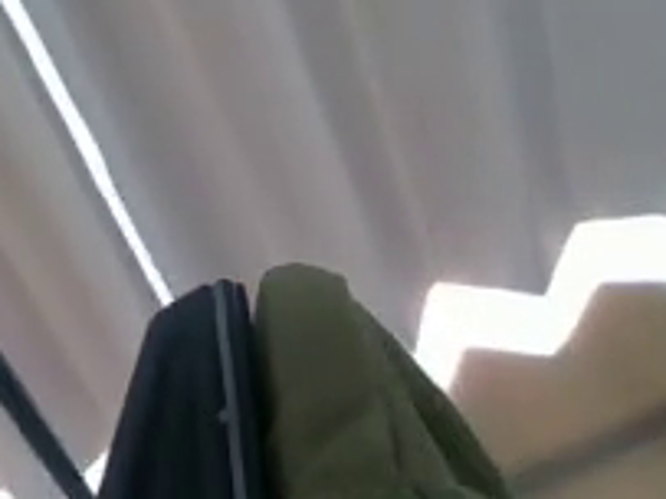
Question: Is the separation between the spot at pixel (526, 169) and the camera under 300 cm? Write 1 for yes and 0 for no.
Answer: 1

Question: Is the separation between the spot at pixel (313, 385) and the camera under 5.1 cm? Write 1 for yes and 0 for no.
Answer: 0

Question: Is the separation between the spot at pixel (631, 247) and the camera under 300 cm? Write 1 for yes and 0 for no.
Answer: 1

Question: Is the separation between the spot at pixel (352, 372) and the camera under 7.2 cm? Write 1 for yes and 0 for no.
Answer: 0

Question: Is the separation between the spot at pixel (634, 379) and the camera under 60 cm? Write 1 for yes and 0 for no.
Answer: 0

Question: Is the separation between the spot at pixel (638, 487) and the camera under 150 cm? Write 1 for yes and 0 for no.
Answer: 1

